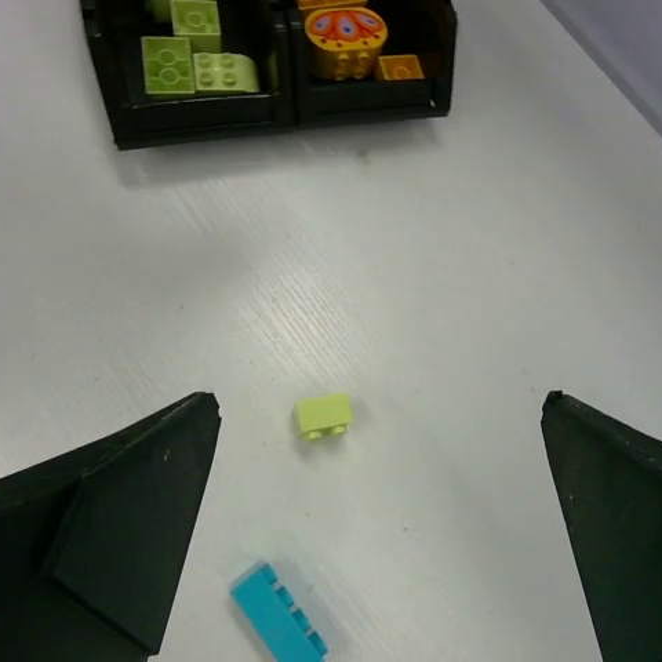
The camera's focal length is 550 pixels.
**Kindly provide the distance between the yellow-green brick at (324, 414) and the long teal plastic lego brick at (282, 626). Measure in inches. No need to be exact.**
Somewhere around 5 in.

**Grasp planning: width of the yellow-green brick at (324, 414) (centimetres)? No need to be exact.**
Around 2 cm, I'd say.

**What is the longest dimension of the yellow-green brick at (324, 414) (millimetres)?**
My estimate is 32 mm.

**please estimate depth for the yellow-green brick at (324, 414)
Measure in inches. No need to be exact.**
It's about 13 in away.

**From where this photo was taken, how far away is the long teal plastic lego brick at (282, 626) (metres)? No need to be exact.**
Roughly 0.29 m from the viewpoint.

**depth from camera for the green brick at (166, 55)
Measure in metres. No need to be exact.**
Its depth is about 0.38 m.

